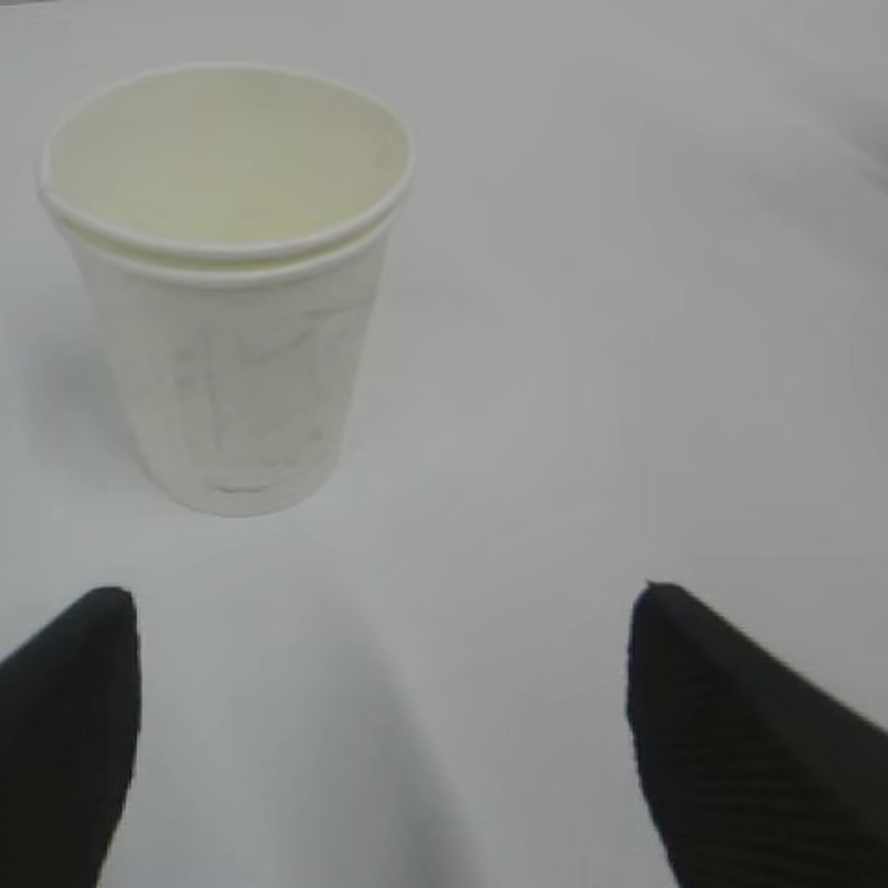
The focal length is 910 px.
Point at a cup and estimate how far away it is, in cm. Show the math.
Pixel: (222, 198)
Edges: (148, 466), (253, 67)
Apparent size = sqrt((253 - 148)^2 + (466 - 67)^2) = 413 px
Real size ≈ 9.5 cm
Depth = focal length * real size / apparent size = 910 * 9.5 / 413 = 20.9 cm
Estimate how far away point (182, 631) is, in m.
0.201
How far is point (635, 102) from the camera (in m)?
0.396
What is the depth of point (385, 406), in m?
0.256
